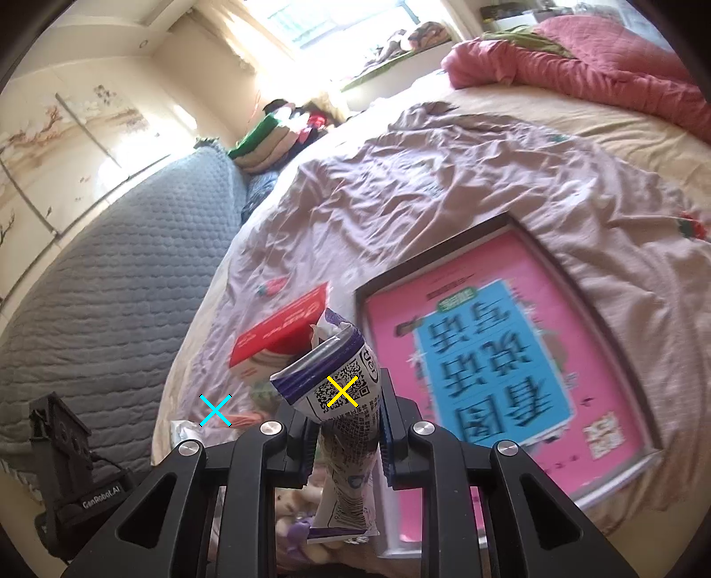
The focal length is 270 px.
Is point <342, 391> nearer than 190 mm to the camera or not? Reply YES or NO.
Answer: YES.
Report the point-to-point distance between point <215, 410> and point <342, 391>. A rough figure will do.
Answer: 470 mm.
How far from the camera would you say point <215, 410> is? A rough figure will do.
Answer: 439 mm.
